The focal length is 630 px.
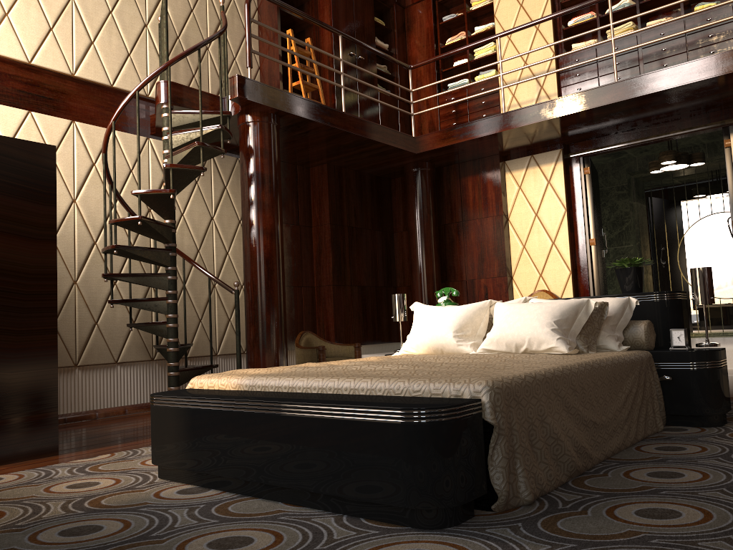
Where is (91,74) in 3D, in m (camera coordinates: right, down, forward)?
(-2.05, -1.50, 4.74)

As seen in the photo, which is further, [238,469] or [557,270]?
[557,270]

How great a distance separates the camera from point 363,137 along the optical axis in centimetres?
553

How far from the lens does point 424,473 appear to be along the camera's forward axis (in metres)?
1.67

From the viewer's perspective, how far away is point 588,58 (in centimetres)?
592

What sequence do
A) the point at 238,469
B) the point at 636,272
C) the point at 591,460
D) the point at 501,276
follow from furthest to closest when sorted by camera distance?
the point at 501,276 → the point at 636,272 → the point at 591,460 → the point at 238,469

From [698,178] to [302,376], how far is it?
6.22 meters

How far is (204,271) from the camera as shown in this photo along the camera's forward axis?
4.86 m

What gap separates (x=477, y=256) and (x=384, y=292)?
1.10 metres

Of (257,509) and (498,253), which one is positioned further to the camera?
(498,253)

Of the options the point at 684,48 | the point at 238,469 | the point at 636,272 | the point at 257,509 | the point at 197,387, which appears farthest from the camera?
the point at 684,48

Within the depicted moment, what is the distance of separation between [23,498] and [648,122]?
5.33m

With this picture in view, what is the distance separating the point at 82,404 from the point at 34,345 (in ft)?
5.14

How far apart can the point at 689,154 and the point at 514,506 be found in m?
5.40

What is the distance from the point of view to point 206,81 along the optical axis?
5566 mm

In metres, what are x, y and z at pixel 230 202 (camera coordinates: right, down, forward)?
(-1.21, -0.65, 5.65)

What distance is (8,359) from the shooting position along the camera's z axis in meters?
2.98

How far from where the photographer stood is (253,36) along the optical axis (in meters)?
4.67

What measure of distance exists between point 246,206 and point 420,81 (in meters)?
3.25

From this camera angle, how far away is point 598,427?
238cm

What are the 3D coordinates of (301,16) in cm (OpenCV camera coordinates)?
(-53, -208, 510)

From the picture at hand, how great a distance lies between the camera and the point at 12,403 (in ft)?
9.76

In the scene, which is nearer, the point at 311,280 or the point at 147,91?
the point at 147,91
